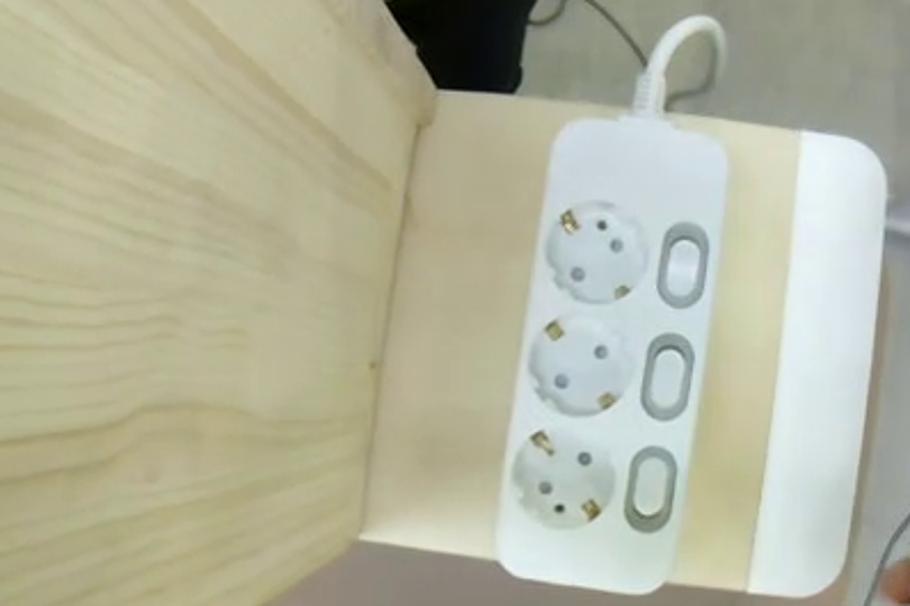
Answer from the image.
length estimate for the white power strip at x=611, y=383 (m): 0.178
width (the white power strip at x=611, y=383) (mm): 68
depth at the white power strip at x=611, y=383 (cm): 30.4
